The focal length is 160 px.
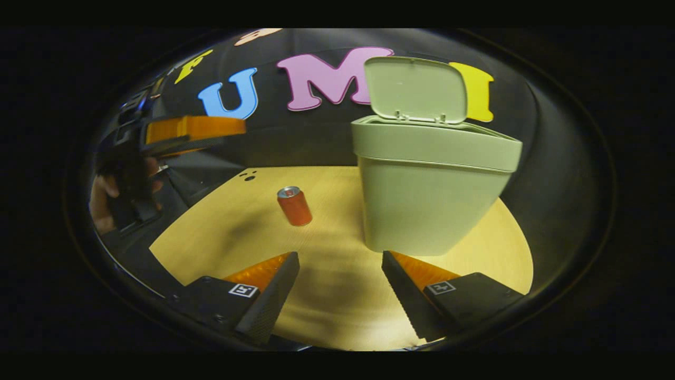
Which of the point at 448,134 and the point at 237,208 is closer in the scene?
the point at 448,134

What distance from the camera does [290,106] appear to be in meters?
0.438

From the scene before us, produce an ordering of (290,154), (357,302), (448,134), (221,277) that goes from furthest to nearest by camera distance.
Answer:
(290,154), (221,277), (357,302), (448,134)

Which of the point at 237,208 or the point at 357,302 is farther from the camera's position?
the point at 237,208

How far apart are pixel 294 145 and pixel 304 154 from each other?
0.211 feet

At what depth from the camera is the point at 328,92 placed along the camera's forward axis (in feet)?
1.237

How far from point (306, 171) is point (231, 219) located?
38.4 centimetres

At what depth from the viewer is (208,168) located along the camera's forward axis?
587 millimetres

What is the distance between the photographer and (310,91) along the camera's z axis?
1.233 ft

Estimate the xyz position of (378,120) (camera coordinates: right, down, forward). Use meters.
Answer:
(0.082, -0.187, 0.269)

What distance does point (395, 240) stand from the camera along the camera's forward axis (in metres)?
0.260

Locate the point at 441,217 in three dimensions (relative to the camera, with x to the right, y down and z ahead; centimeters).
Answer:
(14.7, 2.3, 18.9)

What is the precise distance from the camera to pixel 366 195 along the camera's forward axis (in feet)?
0.701

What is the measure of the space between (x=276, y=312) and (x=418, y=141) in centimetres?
20.0

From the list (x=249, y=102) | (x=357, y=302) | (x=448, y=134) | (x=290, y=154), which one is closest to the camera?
(x=448, y=134)

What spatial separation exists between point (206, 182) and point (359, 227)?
0.860 metres

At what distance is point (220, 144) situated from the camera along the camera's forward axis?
1.725 feet

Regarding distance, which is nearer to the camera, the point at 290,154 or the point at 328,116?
the point at 328,116

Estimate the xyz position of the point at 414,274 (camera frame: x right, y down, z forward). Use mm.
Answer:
(56, 59, 95)

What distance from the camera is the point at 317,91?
37.8 centimetres

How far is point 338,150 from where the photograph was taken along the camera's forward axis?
1.965 ft

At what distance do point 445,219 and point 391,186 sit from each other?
10.6 cm

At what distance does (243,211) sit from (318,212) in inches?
10.60
